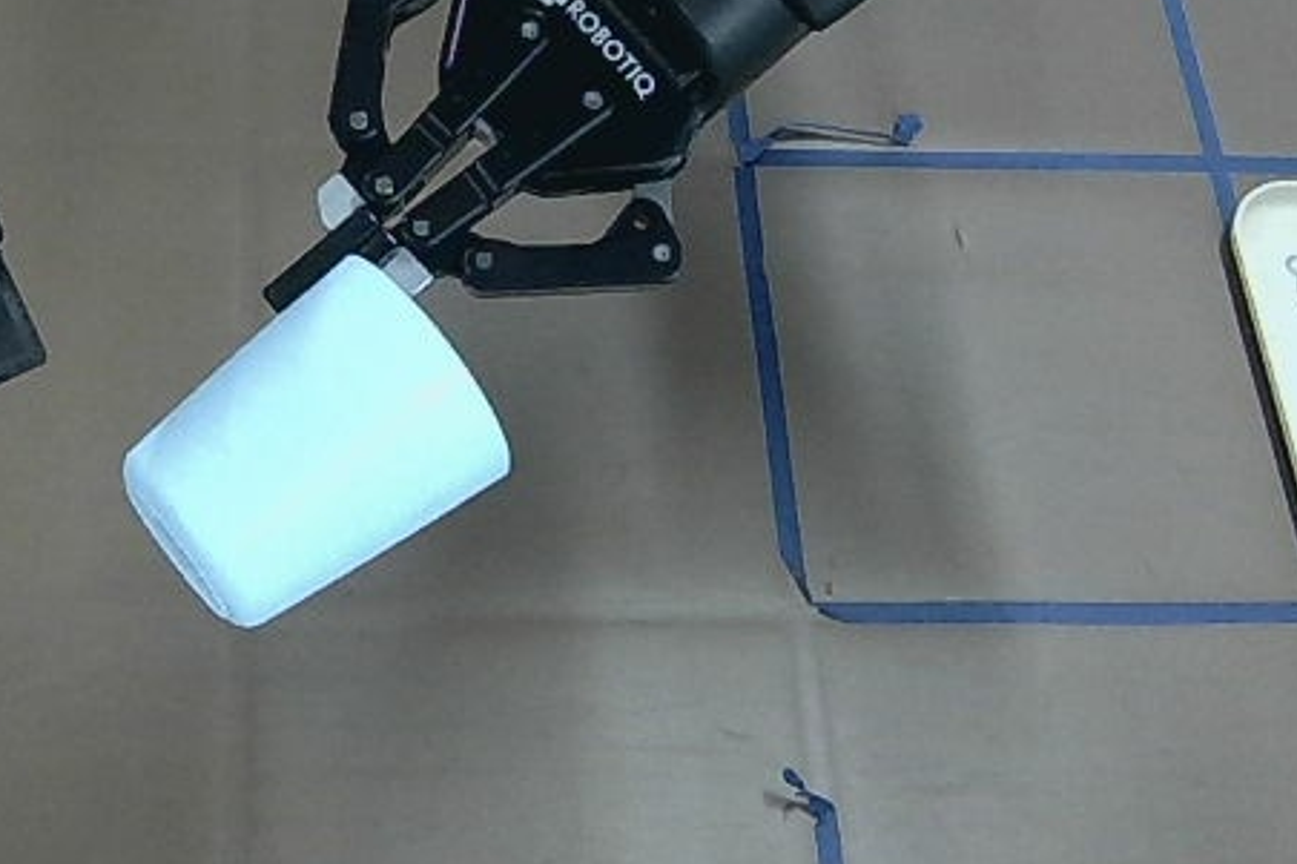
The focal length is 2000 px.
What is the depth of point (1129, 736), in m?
0.84
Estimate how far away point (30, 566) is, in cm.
86.3
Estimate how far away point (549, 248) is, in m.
0.54
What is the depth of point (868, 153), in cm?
98.6
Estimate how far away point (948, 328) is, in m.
0.94
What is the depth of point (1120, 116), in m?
1.00
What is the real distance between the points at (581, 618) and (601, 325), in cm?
14.6
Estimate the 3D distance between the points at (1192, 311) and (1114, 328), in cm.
3.9
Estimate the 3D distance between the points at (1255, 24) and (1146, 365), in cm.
22.4
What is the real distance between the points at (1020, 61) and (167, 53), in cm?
43.5
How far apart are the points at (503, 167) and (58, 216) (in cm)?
45.0
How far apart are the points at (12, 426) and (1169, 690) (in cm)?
51.6
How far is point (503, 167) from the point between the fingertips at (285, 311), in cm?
7.3
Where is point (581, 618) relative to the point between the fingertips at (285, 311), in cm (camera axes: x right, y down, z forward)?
10.9, 13.2, 30.7
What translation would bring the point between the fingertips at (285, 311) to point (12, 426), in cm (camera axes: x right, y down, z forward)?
-14.2, 5.1, 34.0
